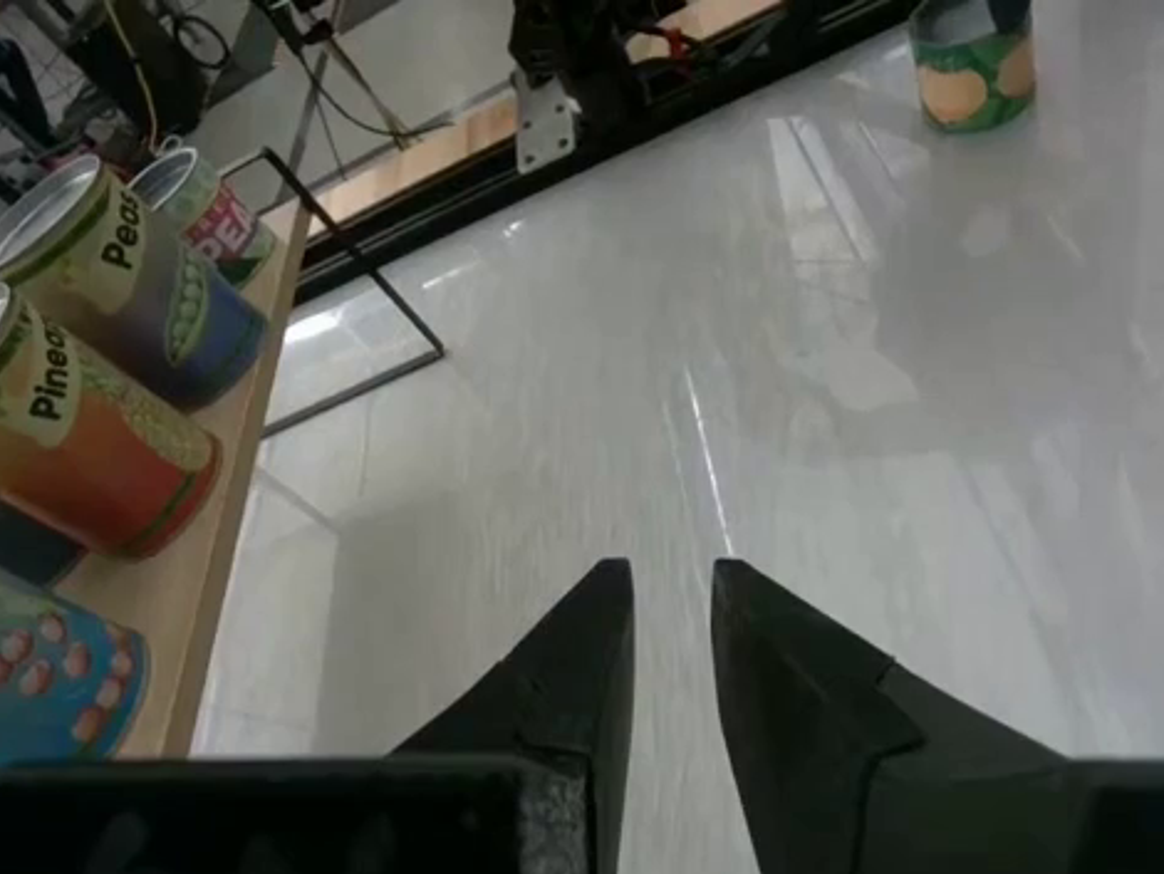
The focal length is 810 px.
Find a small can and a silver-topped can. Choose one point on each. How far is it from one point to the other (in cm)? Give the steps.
Small can: at (1, 399), depth ≈ 26.7 cm
Silver-topped can: at (182, 186), depth ≈ 38.6 cm
Offset across the image ≈ 11.1 cm
Depth offset = 38.6 - 26.7 = 11.9 cm
Distance = √(offset across the image² + depth offset²) = √(11.1² + 11.9²) = 16.3 cm
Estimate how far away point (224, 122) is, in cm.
371.7
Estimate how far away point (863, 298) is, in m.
0.434
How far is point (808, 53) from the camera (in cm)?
57.3
